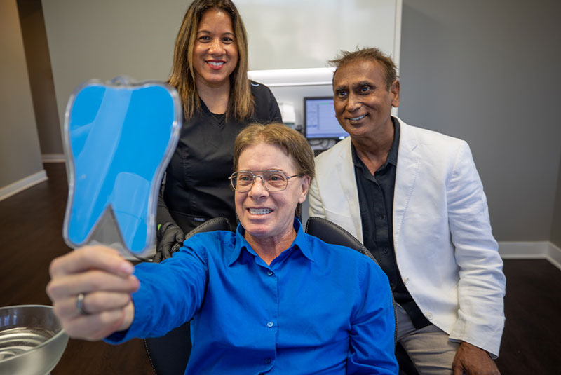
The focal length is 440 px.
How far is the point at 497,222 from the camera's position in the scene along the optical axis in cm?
359

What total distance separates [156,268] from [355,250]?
23.8 inches

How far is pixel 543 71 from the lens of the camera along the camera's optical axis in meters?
3.32

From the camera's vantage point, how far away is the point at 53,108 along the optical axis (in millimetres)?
7570

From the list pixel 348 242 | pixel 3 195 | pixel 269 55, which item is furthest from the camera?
pixel 3 195

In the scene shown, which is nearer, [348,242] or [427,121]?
[348,242]

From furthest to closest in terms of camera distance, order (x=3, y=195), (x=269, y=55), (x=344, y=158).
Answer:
(x=3, y=195)
(x=269, y=55)
(x=344, y=158)

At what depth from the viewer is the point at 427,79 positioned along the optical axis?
3416mm

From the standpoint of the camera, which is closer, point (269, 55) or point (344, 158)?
point (344, 158)

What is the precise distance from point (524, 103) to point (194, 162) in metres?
2.88

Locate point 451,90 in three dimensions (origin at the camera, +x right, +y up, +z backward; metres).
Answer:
(1.32, 0.75, -3.42)

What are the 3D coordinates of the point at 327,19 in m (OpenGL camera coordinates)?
(0.32, 1.15, -3.03)

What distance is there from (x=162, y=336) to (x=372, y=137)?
99 centimetres

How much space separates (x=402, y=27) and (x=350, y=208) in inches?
87.6

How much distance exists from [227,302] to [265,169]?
366 mm

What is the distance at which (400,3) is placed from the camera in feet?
9.70

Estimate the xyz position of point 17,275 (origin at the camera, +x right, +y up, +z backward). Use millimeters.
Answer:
(-2030, -681, -3412)

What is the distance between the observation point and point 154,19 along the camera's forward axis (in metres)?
3.41

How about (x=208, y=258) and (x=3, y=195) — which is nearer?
(x=208, y=258)

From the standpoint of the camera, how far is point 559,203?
11.3 ft

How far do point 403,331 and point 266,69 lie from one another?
2131 millimetres

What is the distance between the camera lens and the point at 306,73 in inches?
125

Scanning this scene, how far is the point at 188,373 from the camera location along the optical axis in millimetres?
1170
